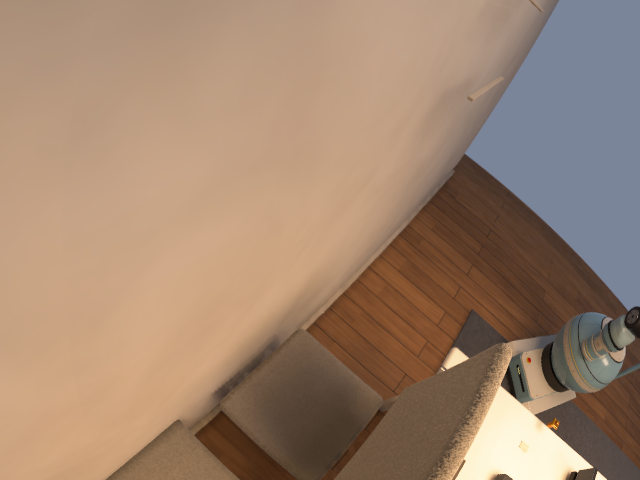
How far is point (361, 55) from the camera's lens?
362 millimetres

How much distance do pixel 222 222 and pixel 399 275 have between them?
1.924 m

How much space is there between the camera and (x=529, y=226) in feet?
9.703

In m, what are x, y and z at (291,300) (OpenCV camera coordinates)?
(-0.093, 0.198, 1.064)

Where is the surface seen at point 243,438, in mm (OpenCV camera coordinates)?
(-372, 965, 1376)

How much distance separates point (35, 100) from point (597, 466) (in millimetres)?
3369

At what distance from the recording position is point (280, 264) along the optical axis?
69.7cm

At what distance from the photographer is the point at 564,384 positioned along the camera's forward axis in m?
1.550

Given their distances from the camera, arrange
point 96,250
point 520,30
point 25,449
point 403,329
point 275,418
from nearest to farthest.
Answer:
point 96,250 → point 25,449 → point 275,418 → point 520,30 → point 403,329

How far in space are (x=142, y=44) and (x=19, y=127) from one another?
0.089 metres

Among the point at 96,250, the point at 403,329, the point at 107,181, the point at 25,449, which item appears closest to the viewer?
the point at 107,181

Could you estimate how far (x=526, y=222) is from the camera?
2981 mm

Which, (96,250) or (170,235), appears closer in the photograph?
(96,250)

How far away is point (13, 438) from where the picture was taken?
0.246 metres

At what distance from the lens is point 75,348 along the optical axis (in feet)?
0.936

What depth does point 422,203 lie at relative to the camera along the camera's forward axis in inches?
102.22

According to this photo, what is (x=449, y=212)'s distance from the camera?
270.4 centimetres

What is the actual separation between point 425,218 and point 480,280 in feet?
2.191

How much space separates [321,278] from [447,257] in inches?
59.45

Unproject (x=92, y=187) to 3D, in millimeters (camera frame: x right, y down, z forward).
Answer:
(-164, -38, 197)

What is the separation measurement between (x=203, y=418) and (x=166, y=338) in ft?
3.775

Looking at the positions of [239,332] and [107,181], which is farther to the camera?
[239,332]

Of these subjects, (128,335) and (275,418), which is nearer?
(128,335)
